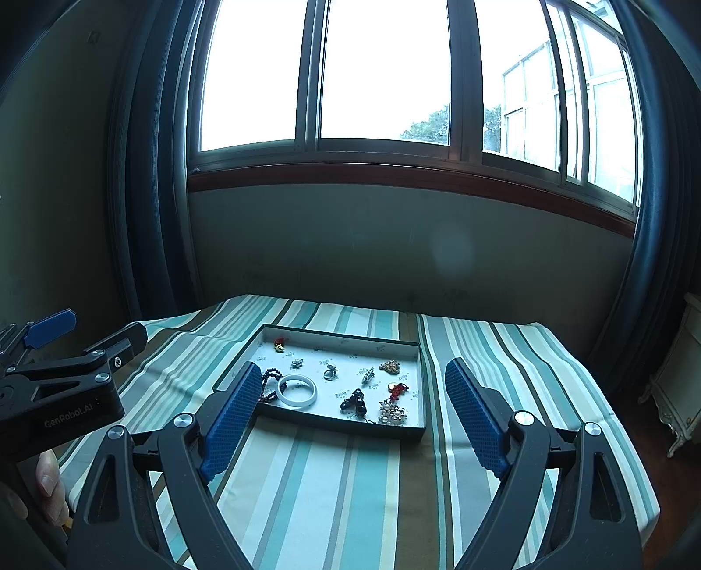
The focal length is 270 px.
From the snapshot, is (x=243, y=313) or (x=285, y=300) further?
(x=285, y=300)

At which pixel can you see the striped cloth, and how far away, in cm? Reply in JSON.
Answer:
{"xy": [316, 482], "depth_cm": 28.0}

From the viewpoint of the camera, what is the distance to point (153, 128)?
0.592m

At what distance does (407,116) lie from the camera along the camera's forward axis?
0.841 meters

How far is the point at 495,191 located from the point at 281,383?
0.848m

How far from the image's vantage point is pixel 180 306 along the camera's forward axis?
3.085 ft

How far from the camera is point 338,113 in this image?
33.87 inches

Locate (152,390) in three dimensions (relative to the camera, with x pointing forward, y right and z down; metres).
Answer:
(0.375, -0.377, 0.181)

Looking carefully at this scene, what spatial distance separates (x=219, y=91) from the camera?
808 mm

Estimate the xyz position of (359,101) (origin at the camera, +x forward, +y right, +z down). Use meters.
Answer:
(0.831, 0.022, -0.734)

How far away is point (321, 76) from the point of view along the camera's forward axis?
30.08 inches

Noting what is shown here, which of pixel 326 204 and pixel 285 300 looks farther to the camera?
pixel 326 204

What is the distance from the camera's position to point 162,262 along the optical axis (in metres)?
0.803

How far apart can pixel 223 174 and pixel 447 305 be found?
3.211 ft

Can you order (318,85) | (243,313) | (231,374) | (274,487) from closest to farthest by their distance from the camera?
(274,487) → (231,374) → (243,313) → (318,85)

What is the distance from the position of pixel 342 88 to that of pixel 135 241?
37.80 inches

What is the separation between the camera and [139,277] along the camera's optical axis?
2.533 ft

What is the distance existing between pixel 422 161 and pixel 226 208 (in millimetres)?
734
